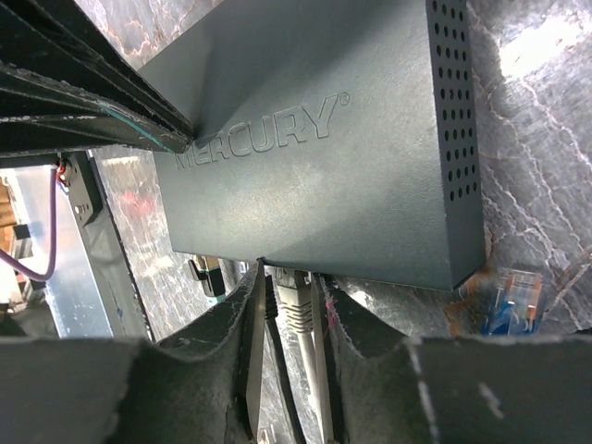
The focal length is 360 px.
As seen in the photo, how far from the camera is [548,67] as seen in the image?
0.287ft

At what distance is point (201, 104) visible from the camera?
0.153 metres

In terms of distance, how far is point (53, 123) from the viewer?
13.8 centimetres

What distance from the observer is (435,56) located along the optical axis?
0.084 m

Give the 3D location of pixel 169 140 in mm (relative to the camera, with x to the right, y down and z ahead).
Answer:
(-52, -34, 150)

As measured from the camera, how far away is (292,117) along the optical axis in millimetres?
117

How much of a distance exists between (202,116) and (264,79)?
43mm

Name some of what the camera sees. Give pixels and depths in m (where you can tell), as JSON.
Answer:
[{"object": "grey plug", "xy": [299, 303], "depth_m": 0.149}, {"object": "blue cable", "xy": [512, 297]}, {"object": "switch", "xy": [324, 176], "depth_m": 0.113}]

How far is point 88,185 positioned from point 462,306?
36.1 cm

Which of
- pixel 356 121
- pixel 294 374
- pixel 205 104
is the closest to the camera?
pixel 356 121

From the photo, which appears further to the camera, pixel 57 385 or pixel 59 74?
pixel 59 74

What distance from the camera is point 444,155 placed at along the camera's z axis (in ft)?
0.288

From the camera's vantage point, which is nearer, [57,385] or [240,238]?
[57,385]

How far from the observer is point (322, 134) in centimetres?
11.0

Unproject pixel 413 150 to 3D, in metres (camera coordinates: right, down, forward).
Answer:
(0.030, -0.018, 0.091)

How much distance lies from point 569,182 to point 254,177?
97 mm

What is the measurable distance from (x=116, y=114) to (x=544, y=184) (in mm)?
138

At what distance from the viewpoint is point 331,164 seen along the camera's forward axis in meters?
0.110
